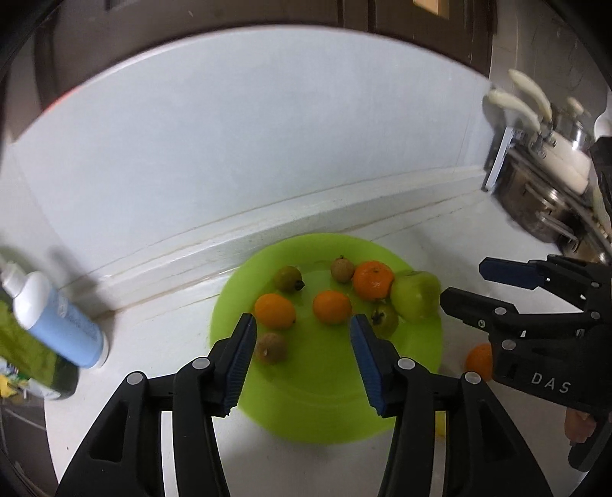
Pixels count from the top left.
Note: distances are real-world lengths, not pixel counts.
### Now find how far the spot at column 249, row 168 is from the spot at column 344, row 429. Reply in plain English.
From the spot at column 344, row 429 to the spot at column 249, row 168 it is 24.2 centimeters.

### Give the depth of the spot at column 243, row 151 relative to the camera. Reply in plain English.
Seen from the camera, the spot at column 243, row 151 lies at a depth of 19.6 centimeters.

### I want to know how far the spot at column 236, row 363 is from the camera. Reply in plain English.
The photo places the spot at column 236, row 363 at a depth of 8.2 centimeters.

